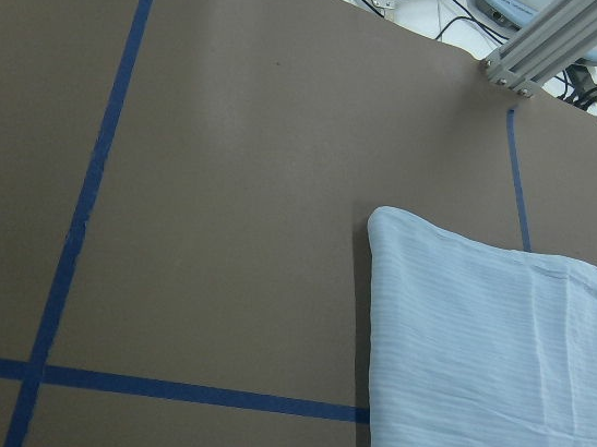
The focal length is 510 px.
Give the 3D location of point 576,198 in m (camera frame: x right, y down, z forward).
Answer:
(0.311, -0.028, 0.568)

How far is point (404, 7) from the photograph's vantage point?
0.738 metres

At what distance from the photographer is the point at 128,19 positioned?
39.9 cm

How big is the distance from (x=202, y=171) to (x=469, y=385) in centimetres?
26.6

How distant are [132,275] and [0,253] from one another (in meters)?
0.076

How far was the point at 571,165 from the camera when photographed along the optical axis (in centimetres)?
58.8

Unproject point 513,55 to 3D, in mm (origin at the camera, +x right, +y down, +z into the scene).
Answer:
(231, -182, 544)

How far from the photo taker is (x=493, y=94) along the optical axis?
1.884 ft

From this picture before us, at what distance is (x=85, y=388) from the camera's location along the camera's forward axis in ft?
0.946

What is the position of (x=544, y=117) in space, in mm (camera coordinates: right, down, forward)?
(291, -126, 601)

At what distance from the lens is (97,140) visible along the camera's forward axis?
1.146 ft

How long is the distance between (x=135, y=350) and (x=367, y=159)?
25.3 cm

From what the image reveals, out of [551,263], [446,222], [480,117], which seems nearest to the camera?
[446,222]

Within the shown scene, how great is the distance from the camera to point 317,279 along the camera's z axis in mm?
381

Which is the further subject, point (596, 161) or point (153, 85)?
point (596, 161)

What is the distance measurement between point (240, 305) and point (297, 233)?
75 mm

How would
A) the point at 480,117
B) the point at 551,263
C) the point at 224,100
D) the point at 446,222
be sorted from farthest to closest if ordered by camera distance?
1. the point at 480,117
2. the point at 551,263
3. the point at 446,222
4. the point at 224,100

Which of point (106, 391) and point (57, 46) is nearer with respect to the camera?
point (106, 391)

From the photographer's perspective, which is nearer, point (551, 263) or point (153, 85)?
point (153, 85)

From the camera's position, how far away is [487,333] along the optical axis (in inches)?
17.05

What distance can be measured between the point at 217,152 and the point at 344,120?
0.131 m

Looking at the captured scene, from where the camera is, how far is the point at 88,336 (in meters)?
0.299

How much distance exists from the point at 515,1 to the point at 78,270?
0.835 meters
